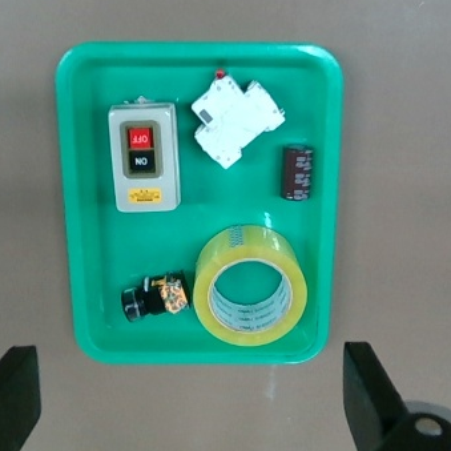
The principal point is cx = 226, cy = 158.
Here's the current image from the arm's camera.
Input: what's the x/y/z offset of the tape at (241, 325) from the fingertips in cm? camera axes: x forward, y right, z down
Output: (35.5, 2.6, 10.6)
